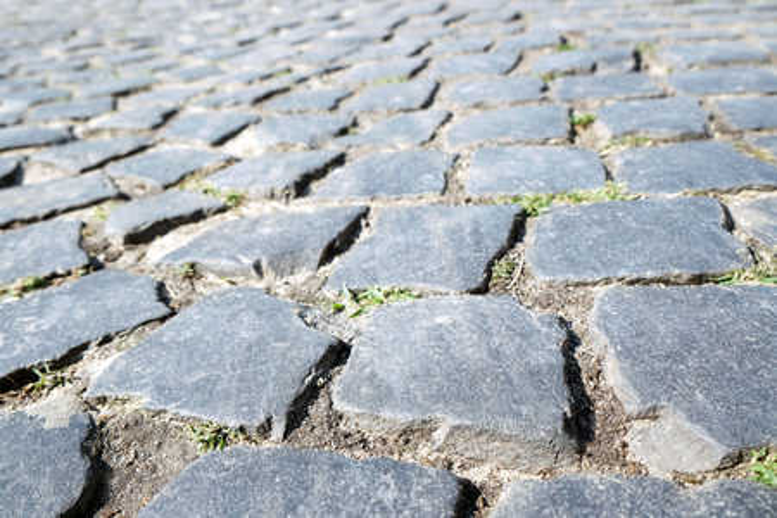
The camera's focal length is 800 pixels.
Find the distance between the small weed sprout at (370, 299) and the camera.
=> The depth is 15.9 inches.
What's the distance between pixel (453, 225) and the small weed sprout at (370, 299)?
=> Roughly 3.1 inches.
Please compare pixel (185, 277) and the gray paving stone at (225, 360) and say which is nearer to the camera.
=> That's the gray paving stone at (225, 360).
Guess how far pixel (453, 225) is from the lens.
=> Its depth is about 17.9 inches.
How far is pixel (301, 256) from me, looking through this camera?
=> Close to 17.5 inches.
How much distance separates the camera from pixel (14, 365)?
=> The depth is 15.0 inches.
